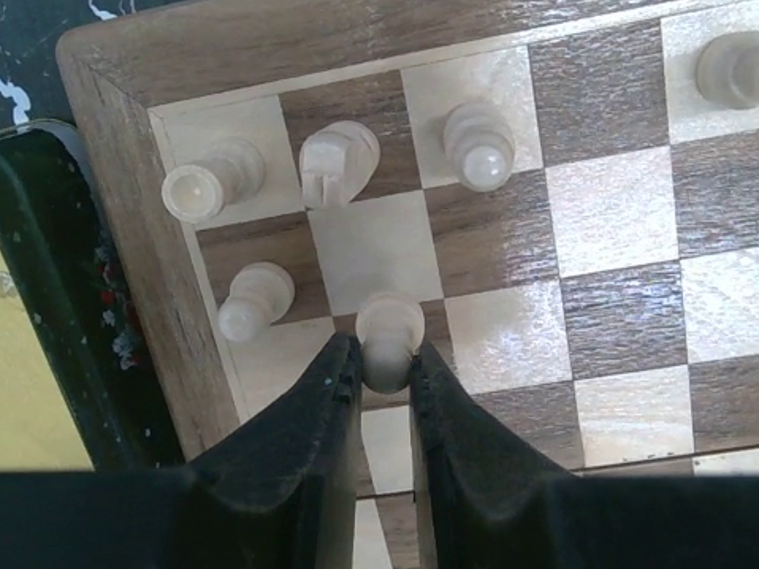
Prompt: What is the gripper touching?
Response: A cream chess piece

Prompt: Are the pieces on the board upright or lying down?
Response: The pieces are standing upright.

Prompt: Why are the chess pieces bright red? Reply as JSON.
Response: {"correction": "The chess pieces are not red; they are cream."}

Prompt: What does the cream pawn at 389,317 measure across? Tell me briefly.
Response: About 13 millimeters.

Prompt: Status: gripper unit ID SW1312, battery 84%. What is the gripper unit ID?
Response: SW1312

